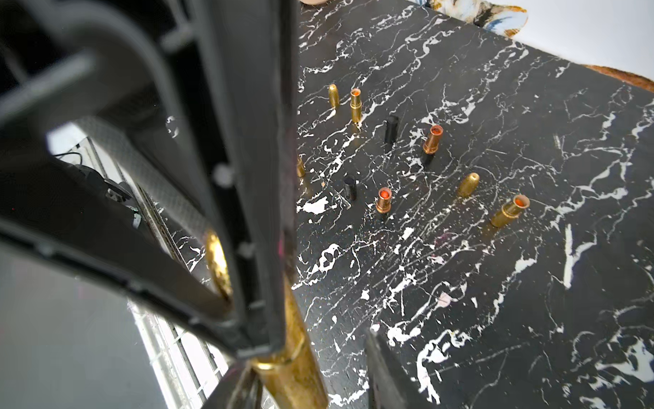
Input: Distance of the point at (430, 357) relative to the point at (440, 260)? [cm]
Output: Estimated: 11.2 centimeters.
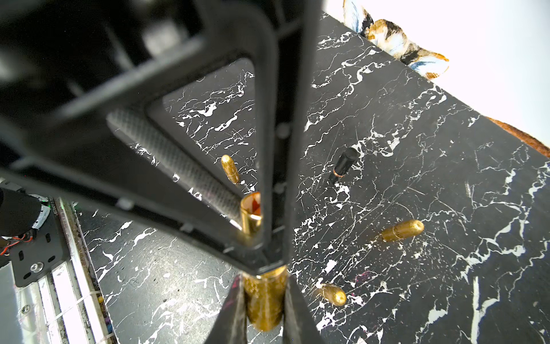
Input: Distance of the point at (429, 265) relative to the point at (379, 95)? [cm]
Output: Estimated: 30.6 centimeters.
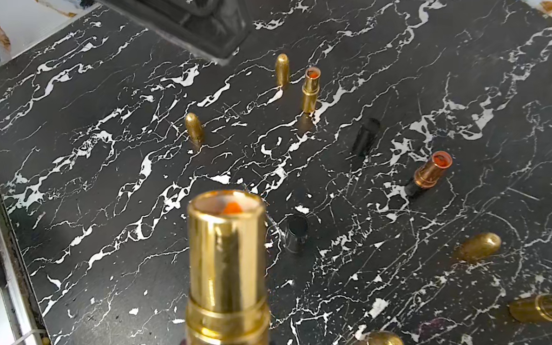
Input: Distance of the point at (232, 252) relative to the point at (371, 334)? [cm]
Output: Estimated: 24.9 centimeters.
